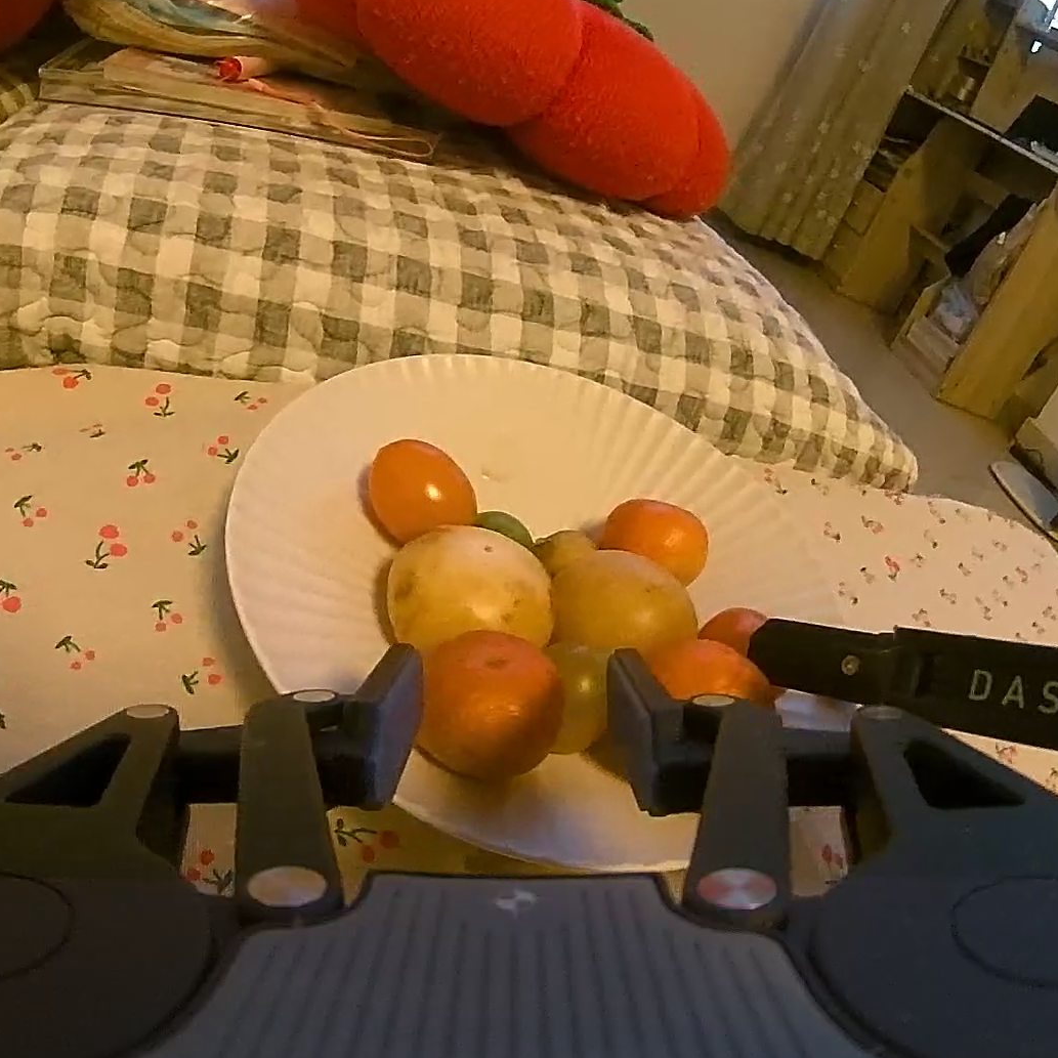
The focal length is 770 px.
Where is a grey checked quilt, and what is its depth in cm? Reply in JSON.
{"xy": [89, 235], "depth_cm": 26.5}
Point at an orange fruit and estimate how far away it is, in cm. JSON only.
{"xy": [494, 696], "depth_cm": 17.4}
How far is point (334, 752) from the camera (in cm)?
9.9
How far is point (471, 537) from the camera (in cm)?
21.9
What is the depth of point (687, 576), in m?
0.260
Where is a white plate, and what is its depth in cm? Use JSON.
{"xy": [550, 448], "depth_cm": 30.5}
